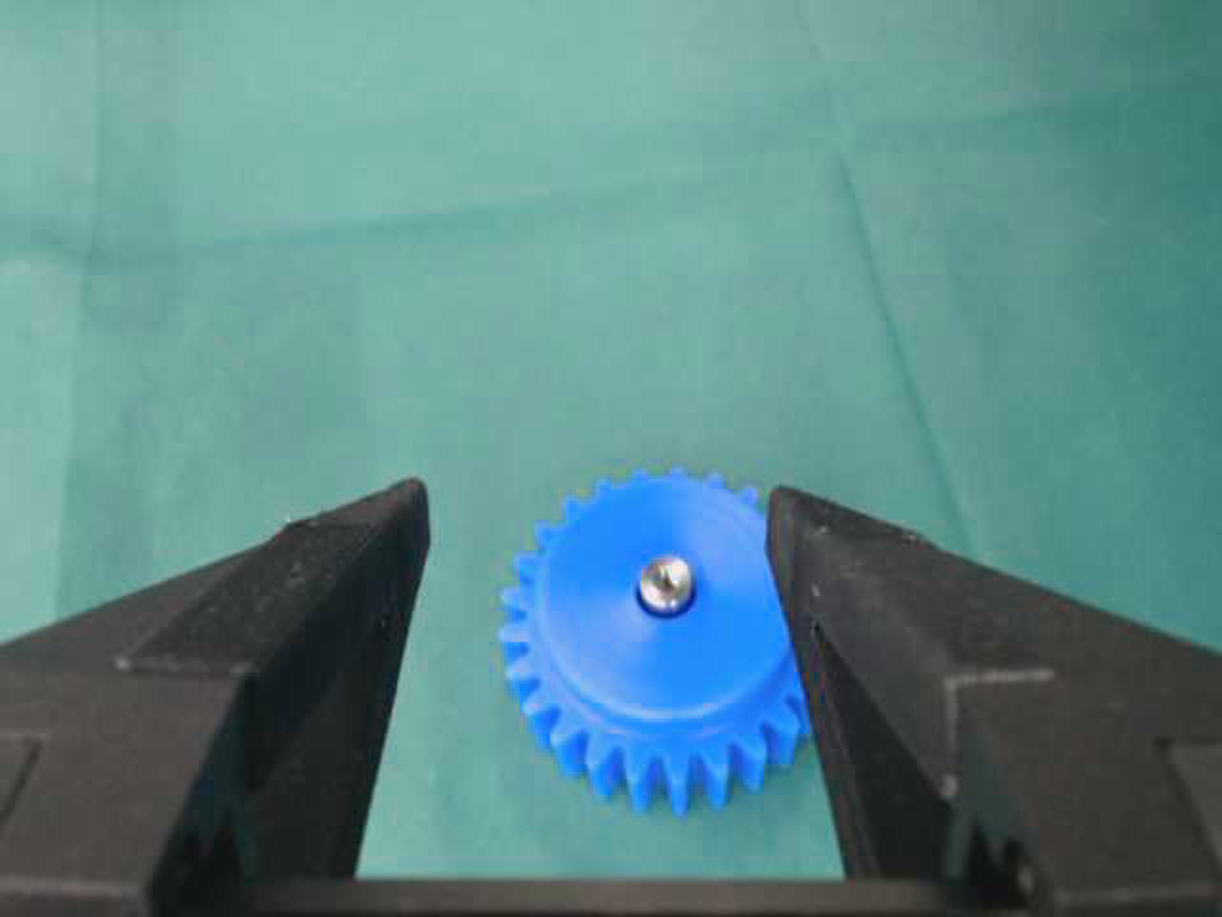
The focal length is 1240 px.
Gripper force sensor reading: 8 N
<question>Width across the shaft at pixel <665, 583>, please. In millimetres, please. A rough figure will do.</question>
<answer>12</answer>
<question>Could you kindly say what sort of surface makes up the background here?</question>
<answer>It is a creased green surface that looks like cloth.</answer>
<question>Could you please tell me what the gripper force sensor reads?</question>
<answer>The gripper force sensor reads 8 N.</answer>
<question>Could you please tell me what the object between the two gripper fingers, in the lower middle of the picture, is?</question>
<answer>A blue gear.</answer>
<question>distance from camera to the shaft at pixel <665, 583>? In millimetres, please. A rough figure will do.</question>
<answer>274</answer>
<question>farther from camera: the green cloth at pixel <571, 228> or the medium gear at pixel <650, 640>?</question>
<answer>green cloth</answer>
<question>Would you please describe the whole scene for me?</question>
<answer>Two black gripper fingers reach in from the lower left and lower right of the view. Between them is a bright blue toothed gear with a shiny metal piece at its center. The background is a plain green surface with visible creases.</answer>
